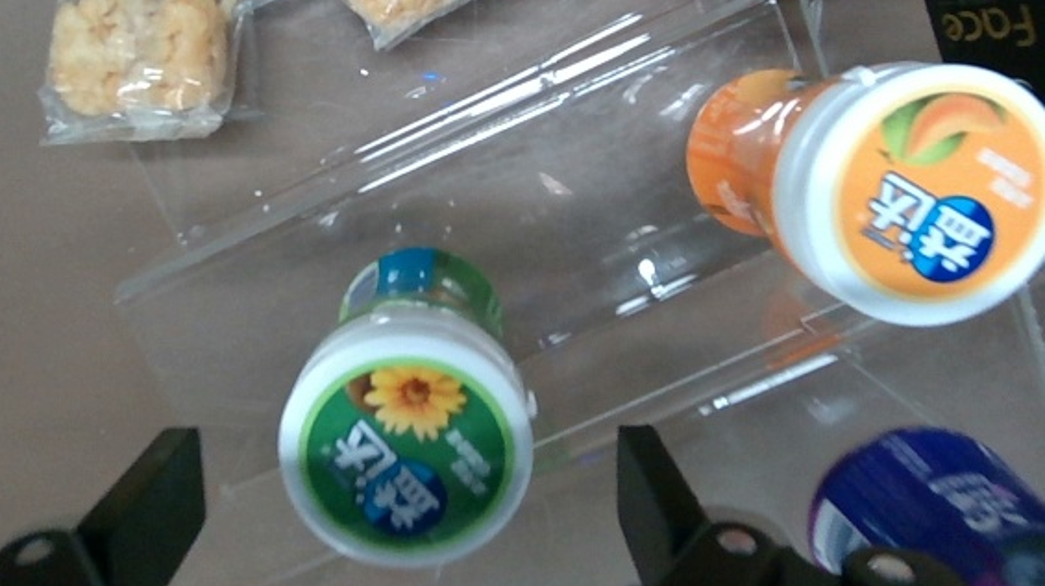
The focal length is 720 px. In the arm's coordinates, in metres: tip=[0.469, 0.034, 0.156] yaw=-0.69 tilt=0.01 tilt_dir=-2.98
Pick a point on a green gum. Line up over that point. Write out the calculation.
Green gum: at (405, 431)
Where the gripper would land: (416, 434)
Error right in the picture ≈ -0.002 m
Error up in the picture ≈ 0.002 m
Picture right, in the arm's axes = (cos(yaw), sin(yaw)) = (cos(-0.69), sin(-0.69)) = (0.771, -0.637)
Picture up, in the arm's axes = (-sin(yaw), cos(yaw)) = (0.637, 0.771)
Move = error right · picture right + error up · picture up = -0.002 · (0.771, -0.637) + 0.002 · (0.637, 0.771) = (0.000, 0.003) m
Goal = tip + move = (0.469, 0.034) + (0.000, 0.003) = (0.469, 0.037) m
Distance to move = √(0.000² + 0.003²) = 0.003 m
Lined up already (within 0.02 m)? 0.003 < 0.02, so yes
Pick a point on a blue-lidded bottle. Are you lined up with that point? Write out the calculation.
Blue-lidded bottle: at (933, 509)
Where the gripper would land: (416, 434)
Error right in the picture ≈ 0.107 m
Error up in the picture ≈ -0.014 m
Picture right, in the arm's axes = (cos(yaw), sin(yaw)) = (cos(-0.69), sin(-0.69)) = (0.771, -0.637)
Picture up, in the arm's axes = (-sin(yaw), cos(yaw)) = (0.637, 0.771)
Move = error right · picture right + error up · picture up = 0.107 · (0.771, -0.637) + (-0.014) · (0.637, 0.771) = (0.074, -0.079) m
Goal = tip + move = (0.469, 0.034) + (0.074, -0.079) = (0.543, -0.045) m
Distance to move = √(0.074² + (-0.079)²) = 0.108 m
Lined up (within 0.02 m)? 0.108 ≥ 0.02, so no
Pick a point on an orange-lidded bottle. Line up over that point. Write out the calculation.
Orange-lidded bottle: at (872, 189)
Where the gripper would land: (416, 434)
Error right in the picture ≈ 0.093 m
Error up in the picture ≈ 0.052 m
Picture right, in the arm's axes = (cos(yaw), sin(yaw)) = (cos(-0.69), sin(-0.69)) = (0.771, -0.637)
Picture up, in the arm's axes = (-sin(yaw), cos(yaw)) = (0.637, 0.771)
Move = error right · picture right + error up · picture up = 0.093 · (0.771, -0.637) + 0.052 · (0.637, 0.771) = (0.105, -0.019) m
Goal = tip + move = (0.469, 0.034) + (0.105, -0.019) = (0.574, 0.015) m
Distance to move = √(0.105² + (-0.019)²) = 0.107 m
Lined up already (within 0.02 m)? 0.107 ≥ 0.02, so no
